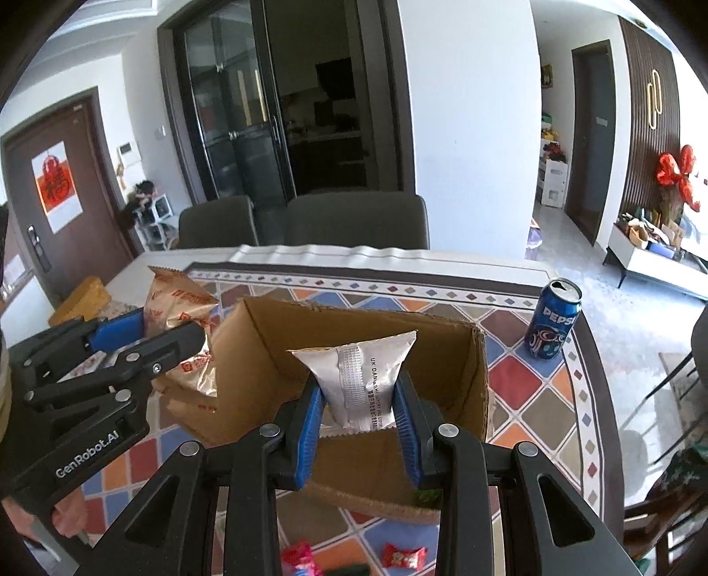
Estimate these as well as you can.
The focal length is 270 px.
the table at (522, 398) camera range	290 millimetres
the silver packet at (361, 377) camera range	107 millimetres
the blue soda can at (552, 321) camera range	284 millimetres
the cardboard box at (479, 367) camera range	183 millimetres
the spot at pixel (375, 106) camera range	1149 millimetres
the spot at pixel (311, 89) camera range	2614 millimetres
